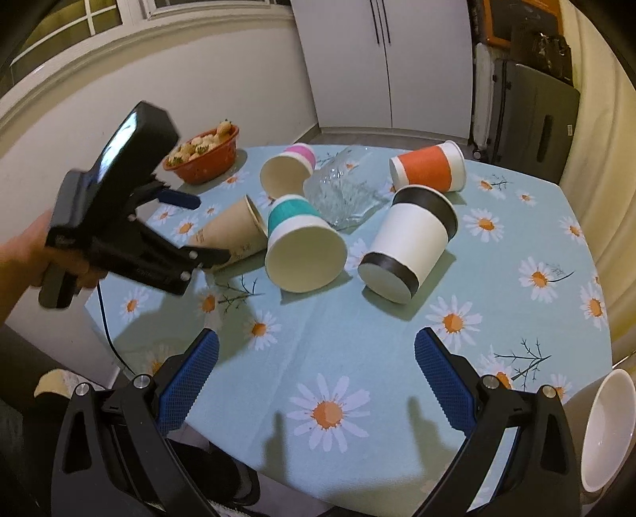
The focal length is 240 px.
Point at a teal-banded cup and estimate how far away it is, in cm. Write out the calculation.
Position in the image: (305, 255)
Endpoints: (267, 274), (325, 221)
Size in pixels = sqrt((325 - 267)**2 + (274 - 221)**2) = 79 px
Physical size ~ 6.9 cm
Depth = focal length * physical size / size in pixels = 240 * 6.9 / 79 = 21.0 cm
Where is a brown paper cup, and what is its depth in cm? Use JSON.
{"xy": [237, 230], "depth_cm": 24.7}
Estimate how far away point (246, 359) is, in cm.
20.8
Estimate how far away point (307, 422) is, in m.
0.16
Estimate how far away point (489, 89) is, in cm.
73.6
